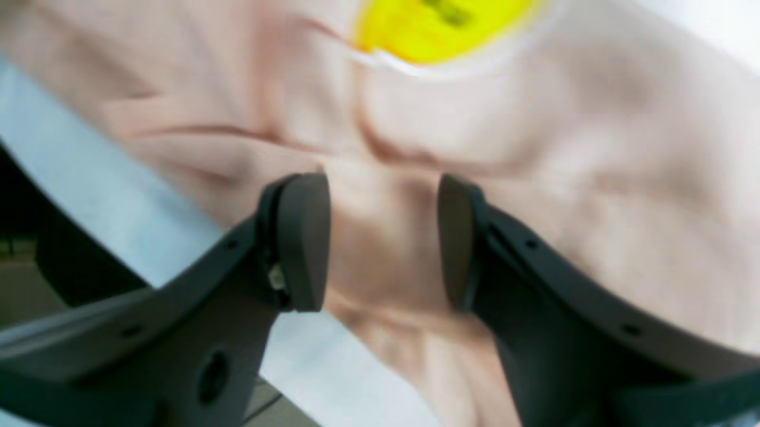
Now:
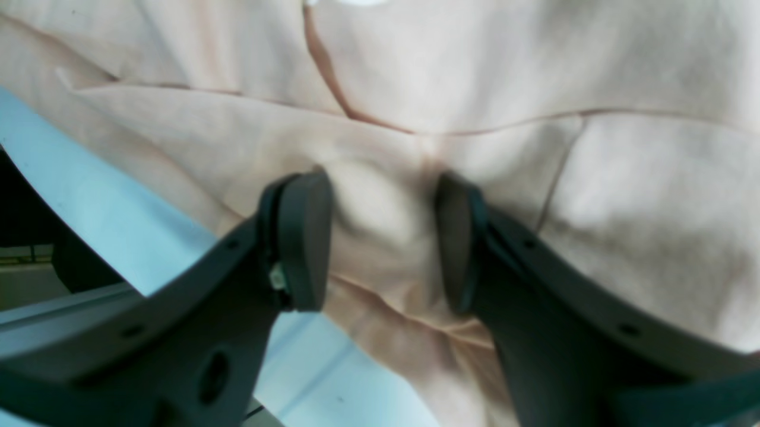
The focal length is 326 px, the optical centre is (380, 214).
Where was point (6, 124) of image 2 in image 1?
[28, 123]
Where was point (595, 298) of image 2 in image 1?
on the gripper
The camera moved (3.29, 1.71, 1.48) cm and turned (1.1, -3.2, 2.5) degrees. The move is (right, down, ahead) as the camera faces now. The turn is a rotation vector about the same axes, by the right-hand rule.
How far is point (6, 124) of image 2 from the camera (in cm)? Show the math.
Match in image 1: (28, 123)
Lens distortion: too large to triangulate
Depth by eye ≈ 25.4 cm
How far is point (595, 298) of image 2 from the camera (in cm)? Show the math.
Match in image 1: it moves with the camera, so can't triangulate
Depth by eye ≈ 6.2 cm
